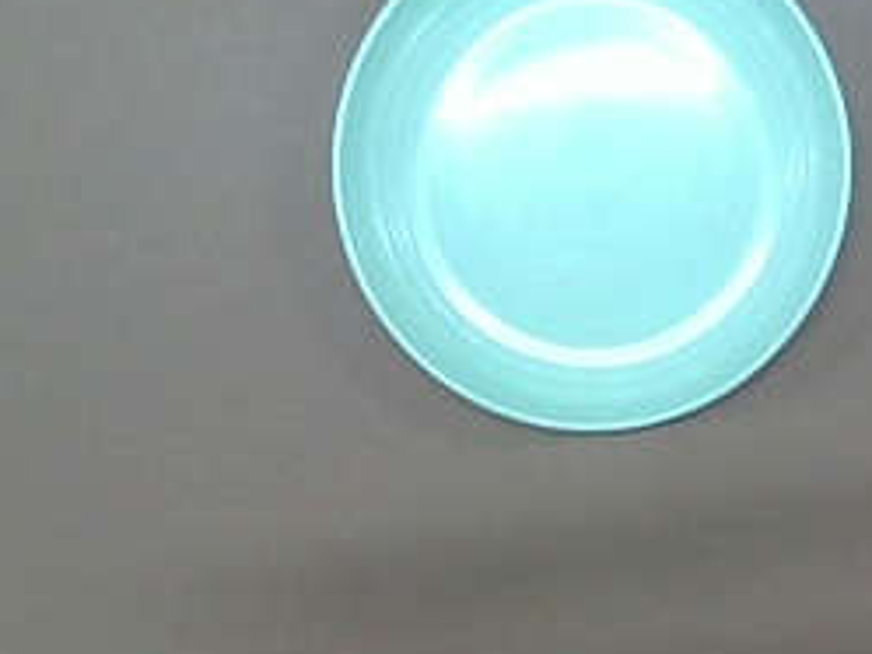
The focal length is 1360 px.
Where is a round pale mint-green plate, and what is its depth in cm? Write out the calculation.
Location: (590, 120)
Edges: (334, 167), (849, 167)
Size in pixels = 849 − 334 = 515 px
True size ≈ 19.6 cm
Distance from the camera = focal length × true size / size in pixels = 1360 × 19.6 / 515 = 51.8 cm
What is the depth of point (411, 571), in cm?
57.0
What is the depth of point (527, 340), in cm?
54.4
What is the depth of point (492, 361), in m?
0.539
